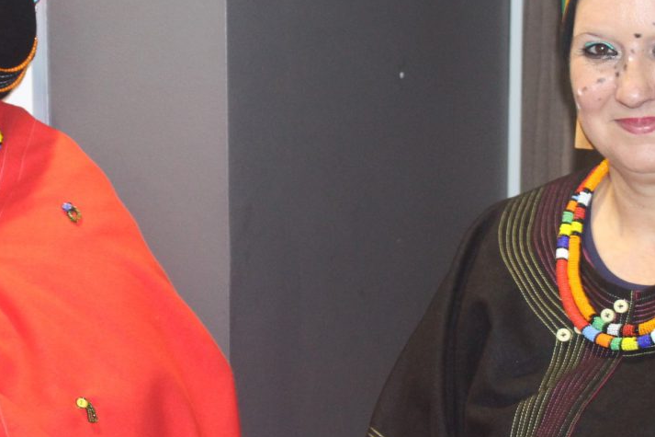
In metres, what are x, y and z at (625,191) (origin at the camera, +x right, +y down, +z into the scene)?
(0.39, -0.04, 1.90)

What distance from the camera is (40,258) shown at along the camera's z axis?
2018mm

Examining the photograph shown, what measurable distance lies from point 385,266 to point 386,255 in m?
0.02

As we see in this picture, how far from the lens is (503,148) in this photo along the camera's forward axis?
2.87 meters

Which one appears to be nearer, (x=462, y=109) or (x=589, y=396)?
(x=589, y=396)

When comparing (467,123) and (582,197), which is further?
(467,123)

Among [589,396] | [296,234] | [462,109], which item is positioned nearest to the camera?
[589,396]

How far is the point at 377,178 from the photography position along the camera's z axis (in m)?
2.42

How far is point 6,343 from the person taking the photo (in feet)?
6.39

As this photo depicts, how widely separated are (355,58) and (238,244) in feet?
1.37

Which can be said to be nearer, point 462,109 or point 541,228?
point 541,228

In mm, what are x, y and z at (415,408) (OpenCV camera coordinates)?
(121, 262, 1980)

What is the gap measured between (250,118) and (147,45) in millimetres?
190

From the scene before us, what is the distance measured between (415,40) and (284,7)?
46cm

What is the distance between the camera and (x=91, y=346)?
1.97m

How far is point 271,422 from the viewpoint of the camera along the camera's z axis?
2217mm

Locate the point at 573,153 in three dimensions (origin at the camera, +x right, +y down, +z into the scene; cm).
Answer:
(48, -13, 281)

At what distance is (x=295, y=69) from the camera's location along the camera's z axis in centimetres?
214

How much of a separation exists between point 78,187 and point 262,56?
13.0 inches

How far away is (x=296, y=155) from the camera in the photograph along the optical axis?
2.17m

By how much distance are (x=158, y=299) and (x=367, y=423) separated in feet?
1.99

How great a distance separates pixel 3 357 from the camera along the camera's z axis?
6.34 ft

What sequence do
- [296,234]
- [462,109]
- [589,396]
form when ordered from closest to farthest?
1. [589,396]
2. [296,234]
3. [462,109]
